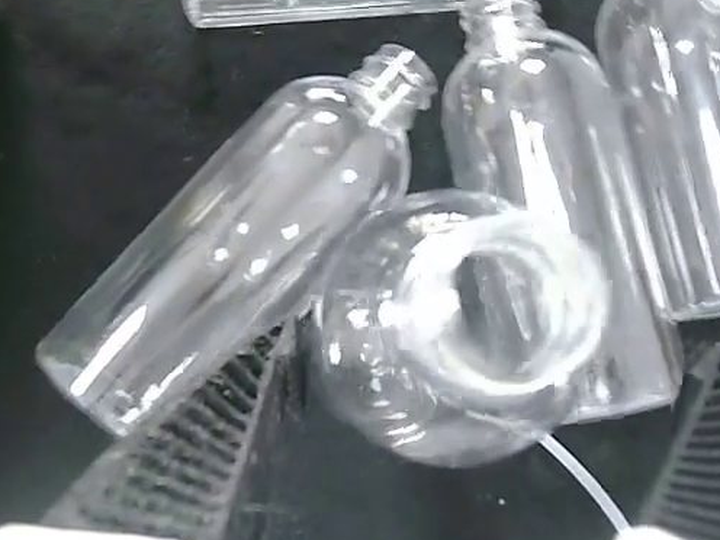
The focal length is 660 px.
Q: How far from the camera would you say the surface at (301, 482) is? No need to be exact.
A: around 17 cm
Q: For this photo, is the surface at (292, 289) or the surface at (57, 147) closer to the camera?
A: the surface at (292, 289)
Q: depth from camera for the surface at (527, 31)
No need to be exact.
A: around 17 cm
